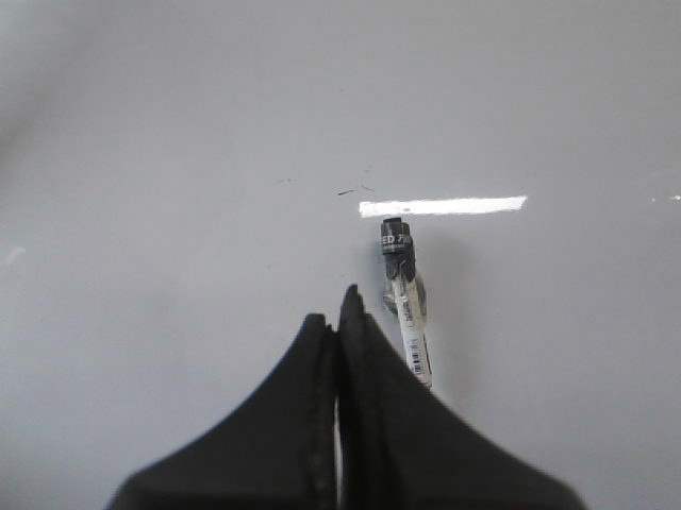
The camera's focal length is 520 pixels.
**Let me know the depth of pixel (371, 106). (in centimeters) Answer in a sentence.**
From where the picture was taken, pixel (371, 106) is about 37 cm away.

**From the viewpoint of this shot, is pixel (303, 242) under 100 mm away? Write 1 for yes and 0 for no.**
0

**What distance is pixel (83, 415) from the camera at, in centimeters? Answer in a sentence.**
In camera coordinates, pixel (83, 415) has a depth of 36 cm.

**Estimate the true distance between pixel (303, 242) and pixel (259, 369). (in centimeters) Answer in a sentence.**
The Euclidean distance from pixel (303, 242) to pixel (259, 369) measures 9 cm.

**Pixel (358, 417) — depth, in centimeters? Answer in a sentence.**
Pixel (358, 417) is at a depth of 9 cm.

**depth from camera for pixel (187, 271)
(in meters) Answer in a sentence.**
The camera sees pixel (187, 271) at a depth of 0.37 m.

